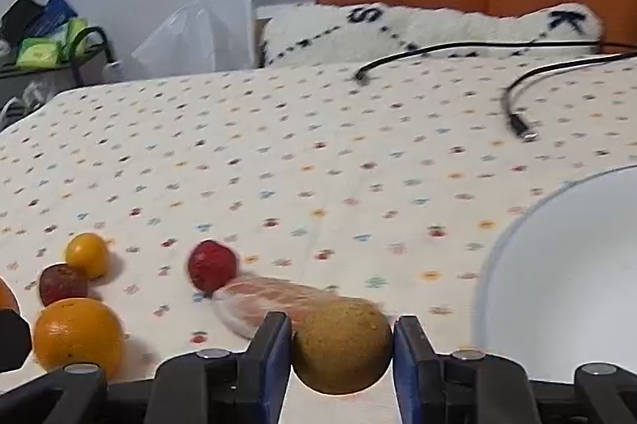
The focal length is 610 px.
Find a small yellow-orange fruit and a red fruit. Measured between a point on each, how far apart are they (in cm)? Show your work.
Small yellow-orange fruit: at (87, 255), depth ≈ 28.7 cm
Red fruit: at (211, 262), depth ≈ 26.9 cm
Gap in the image plane ≈ 7.0 cm
Depth gap = 28.7 - 26.9 = 1.8 cm
Total distance = √(gap in the image plane² + depth gap²) = √(7.0² + 1.8²) = 7.2 cm
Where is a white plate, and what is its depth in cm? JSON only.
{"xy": [613, 264], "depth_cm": 23.9}
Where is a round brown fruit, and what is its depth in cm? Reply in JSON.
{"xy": [341, 343], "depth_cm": 12.5}
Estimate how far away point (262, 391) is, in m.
0.097
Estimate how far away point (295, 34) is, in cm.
84.4
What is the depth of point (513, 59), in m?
0.495
